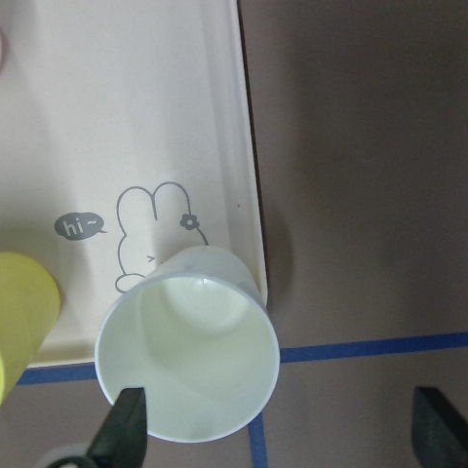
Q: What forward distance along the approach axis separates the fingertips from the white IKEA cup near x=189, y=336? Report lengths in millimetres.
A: The white IKEA cup near x=189, y=336 is 108 millimetres ahead.
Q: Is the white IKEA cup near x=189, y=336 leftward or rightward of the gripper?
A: Hmm, left.
